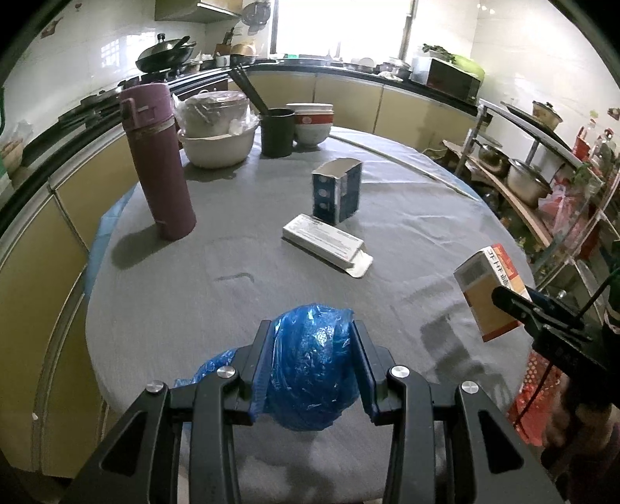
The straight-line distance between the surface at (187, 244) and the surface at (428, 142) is 1692 mm.
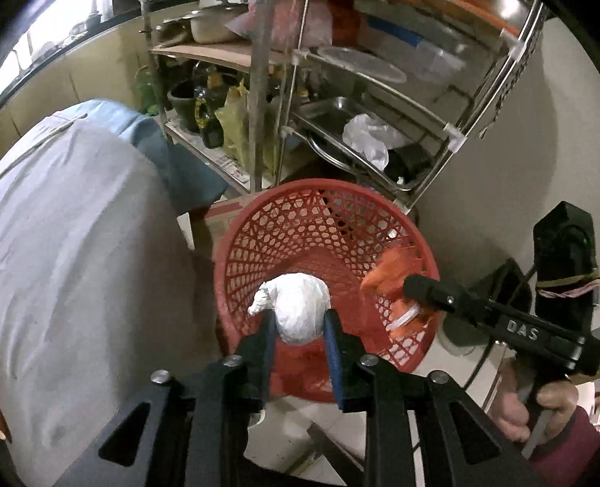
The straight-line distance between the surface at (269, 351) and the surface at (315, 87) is 857 mm.
